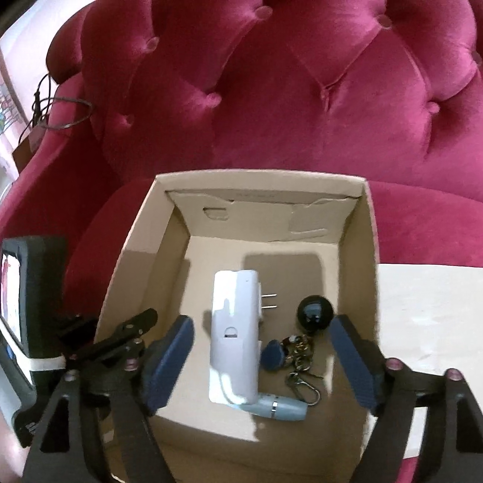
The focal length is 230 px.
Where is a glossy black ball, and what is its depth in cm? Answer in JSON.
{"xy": [314, 312], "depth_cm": 20.7}
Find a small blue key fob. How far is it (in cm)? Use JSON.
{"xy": [272, 356], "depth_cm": 21.7}
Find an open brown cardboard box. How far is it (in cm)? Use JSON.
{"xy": [368, 260], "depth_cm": 16.2}
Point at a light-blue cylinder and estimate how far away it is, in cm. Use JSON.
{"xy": [281, 407], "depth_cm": 17.9}
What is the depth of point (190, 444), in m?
0.182
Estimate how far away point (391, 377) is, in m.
0.067
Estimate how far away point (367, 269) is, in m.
0.164
